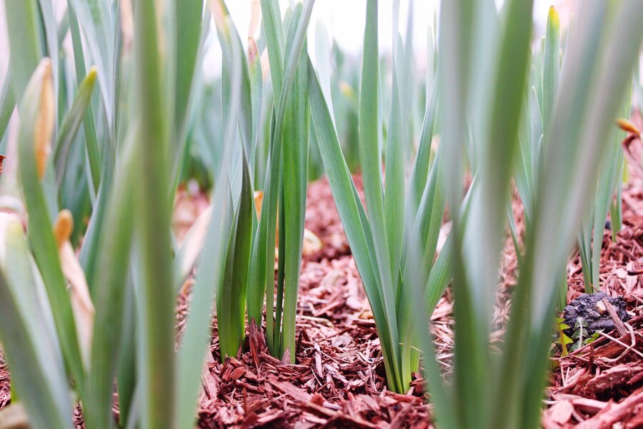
(1) Give me a length estimate for the dark stone on mulch at x=595, y=312. I need it in cm.
Solution: 6 cm
(2) depth from camera for the small stick at x=615, y=318
I need it in cm.
Solution: 49 cm
(3) Report the depth value at the dark stone on mulch at x=595, y=312. I need it in cm.
Solution: 51 cm
